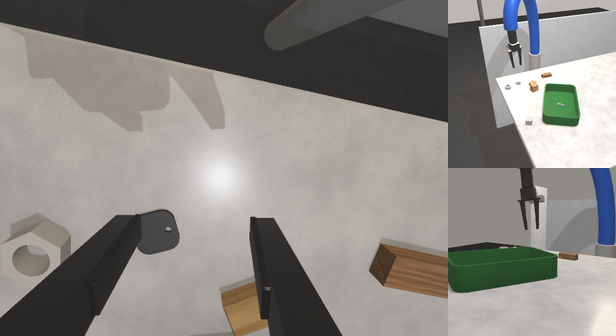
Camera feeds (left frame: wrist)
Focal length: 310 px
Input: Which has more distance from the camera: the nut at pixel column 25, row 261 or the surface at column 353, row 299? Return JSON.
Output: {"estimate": "surface at column 353, row 299"}
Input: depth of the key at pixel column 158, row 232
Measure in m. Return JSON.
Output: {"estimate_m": 0.198}
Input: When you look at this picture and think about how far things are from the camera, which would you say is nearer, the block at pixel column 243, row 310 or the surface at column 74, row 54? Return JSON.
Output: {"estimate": "surface at column 74, row 54"}
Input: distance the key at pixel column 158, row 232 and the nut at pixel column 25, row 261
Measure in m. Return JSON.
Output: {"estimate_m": 0.081}
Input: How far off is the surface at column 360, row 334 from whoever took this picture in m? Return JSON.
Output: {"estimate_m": 0.240}
